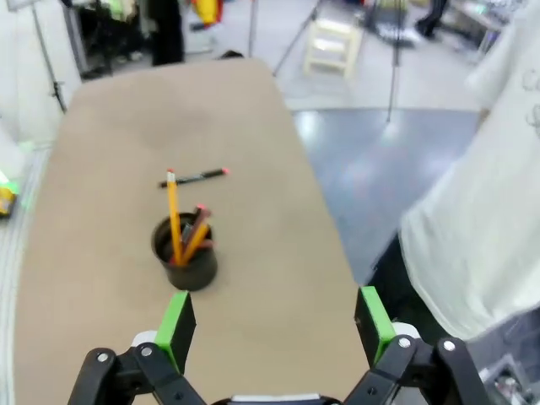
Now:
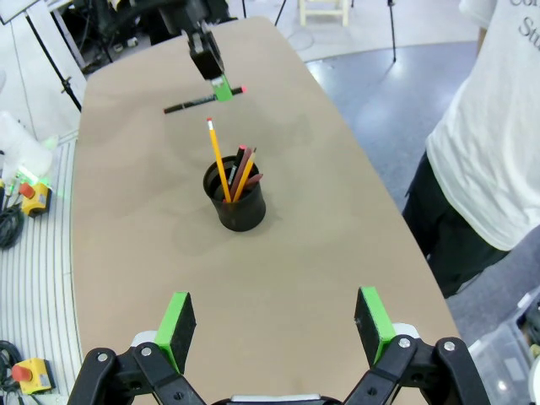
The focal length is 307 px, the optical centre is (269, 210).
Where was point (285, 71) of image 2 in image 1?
[268, 124]
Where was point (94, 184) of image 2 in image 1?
[53, 206]
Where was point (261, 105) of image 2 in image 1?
[236, 157]
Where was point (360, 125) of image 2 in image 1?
[342, 183]
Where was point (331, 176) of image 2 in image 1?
[291, 248]
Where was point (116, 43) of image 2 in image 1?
[121, 54]
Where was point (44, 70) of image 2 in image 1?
[42, 66]
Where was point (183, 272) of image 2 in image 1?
[121, 322]
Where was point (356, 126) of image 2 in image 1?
[338, 183]
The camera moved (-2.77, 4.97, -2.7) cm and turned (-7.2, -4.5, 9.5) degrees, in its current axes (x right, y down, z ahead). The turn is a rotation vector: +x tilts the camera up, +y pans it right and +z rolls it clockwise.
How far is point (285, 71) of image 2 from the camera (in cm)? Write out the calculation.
In image 1: (268, 124)
Lens distortion: too large to triangulate
Depth by eye ~ 68.9 cm
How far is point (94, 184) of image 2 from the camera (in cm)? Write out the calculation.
In image 1: (53, 206)
Lens distortion: too large to triangulate
Depth by eye ~ 58.1 cm
